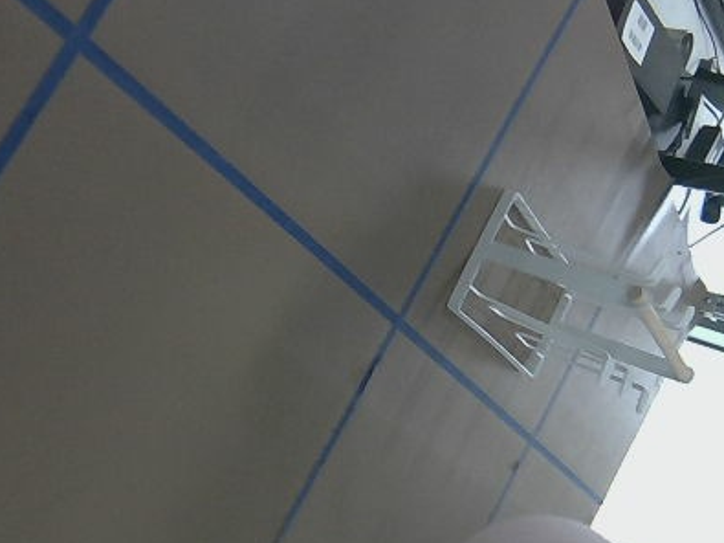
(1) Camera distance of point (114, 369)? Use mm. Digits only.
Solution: 534
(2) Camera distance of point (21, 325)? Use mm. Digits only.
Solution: 476
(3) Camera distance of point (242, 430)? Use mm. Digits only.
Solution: 644
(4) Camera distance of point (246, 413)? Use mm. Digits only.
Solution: 640
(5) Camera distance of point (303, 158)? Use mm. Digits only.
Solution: 611
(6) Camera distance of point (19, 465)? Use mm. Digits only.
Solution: 498
